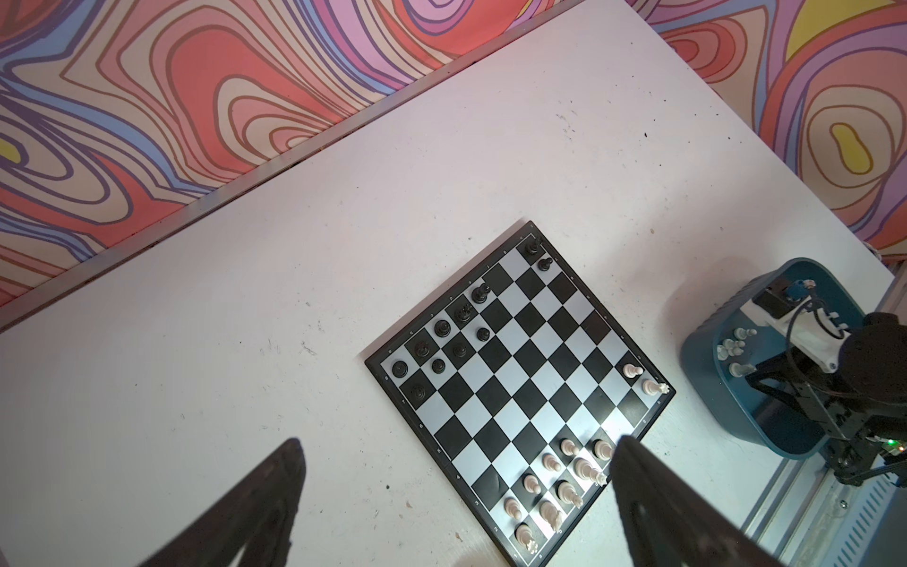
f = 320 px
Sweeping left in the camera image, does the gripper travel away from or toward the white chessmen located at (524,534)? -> away from
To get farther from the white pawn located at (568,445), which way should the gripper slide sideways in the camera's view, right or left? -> left
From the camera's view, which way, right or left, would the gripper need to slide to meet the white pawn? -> right
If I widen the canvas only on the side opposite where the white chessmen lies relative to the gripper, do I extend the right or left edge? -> left
